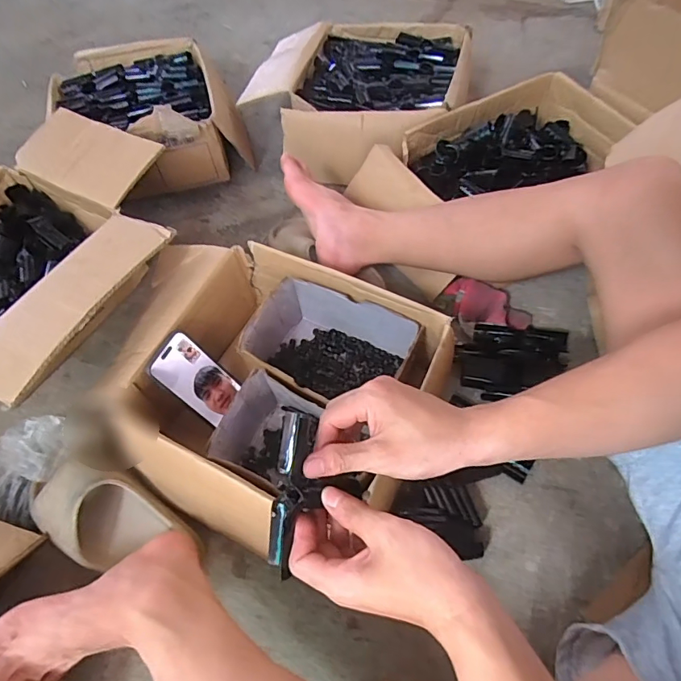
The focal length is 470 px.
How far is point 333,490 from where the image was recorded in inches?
14.40

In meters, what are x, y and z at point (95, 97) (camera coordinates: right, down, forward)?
(-0.497, -0.492, 0.940)

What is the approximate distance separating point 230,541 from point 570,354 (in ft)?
1.77

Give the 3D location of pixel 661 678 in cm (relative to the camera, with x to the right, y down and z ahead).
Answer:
(24.6, 26.0, 36.8)

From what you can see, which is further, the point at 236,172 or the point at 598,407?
the point at 236,172

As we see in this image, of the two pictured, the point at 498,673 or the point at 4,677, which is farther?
the point at 4,677

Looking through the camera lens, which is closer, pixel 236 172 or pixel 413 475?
pixel 413 475

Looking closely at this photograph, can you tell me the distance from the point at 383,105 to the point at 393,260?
39.0 cm

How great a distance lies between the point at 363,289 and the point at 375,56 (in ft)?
2.16

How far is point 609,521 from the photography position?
0.57 m

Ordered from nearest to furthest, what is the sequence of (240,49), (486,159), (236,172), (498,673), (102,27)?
(498,673) → (486,159) → (236,172) → (240,49) → (102,27)

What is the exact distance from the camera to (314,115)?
86.5 centimetres

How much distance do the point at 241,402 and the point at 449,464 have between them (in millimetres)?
310

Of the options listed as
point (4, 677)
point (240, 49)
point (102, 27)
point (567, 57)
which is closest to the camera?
point (4, 677)

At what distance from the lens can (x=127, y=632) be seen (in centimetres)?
43.5

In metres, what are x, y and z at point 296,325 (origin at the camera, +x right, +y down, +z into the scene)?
(-0.071, -0.023, 0.743)

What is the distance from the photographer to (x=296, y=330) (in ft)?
2.43

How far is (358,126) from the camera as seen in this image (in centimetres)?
85.9

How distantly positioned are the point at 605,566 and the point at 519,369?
0.25 metres

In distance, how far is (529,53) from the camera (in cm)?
113.7

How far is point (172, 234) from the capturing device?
2.165 ft

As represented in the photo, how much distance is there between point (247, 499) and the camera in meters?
0.49

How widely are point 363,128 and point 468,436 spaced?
686 millimetres
